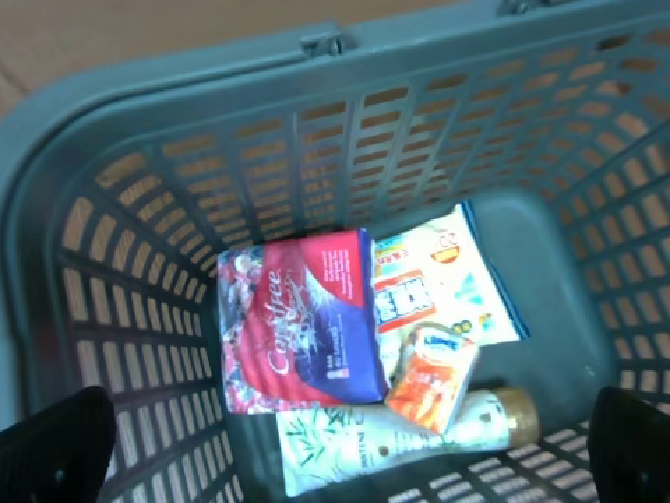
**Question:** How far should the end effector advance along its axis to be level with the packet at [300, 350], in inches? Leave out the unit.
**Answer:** 8.1

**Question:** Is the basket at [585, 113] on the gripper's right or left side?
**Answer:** right

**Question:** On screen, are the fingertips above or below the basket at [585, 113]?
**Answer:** below

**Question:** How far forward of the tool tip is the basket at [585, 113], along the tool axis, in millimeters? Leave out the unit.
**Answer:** 282

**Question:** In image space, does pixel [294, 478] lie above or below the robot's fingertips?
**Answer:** below

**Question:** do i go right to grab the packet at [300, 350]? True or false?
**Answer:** false

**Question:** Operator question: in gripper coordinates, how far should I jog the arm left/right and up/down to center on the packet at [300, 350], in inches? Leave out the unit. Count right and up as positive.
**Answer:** [-1.2, -5.7]

